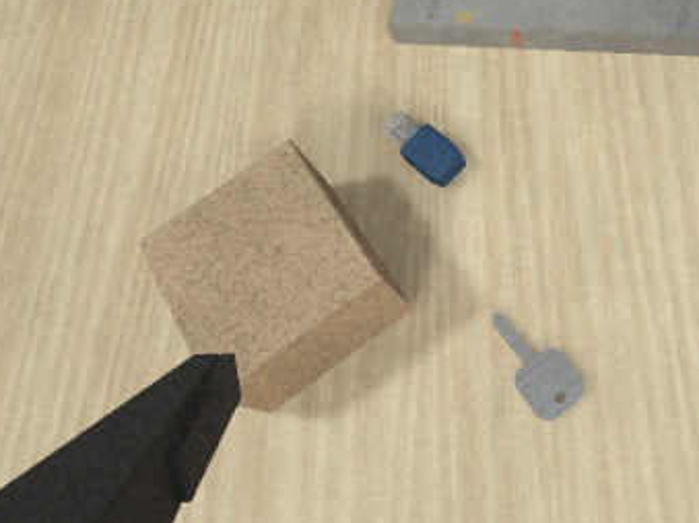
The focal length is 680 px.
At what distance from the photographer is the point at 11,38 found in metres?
0.39

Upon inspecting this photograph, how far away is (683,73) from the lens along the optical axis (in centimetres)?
26.4

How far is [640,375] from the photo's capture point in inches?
9.38

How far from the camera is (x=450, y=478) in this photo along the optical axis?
251 millimetres

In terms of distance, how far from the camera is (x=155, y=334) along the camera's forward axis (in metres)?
0.31

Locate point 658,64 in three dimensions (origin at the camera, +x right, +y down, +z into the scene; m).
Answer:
(0.132, -0.084, 0.269)

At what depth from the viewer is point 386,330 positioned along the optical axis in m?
0.28

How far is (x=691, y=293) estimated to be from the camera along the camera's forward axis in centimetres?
24.0

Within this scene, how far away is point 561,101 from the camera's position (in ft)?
0.92
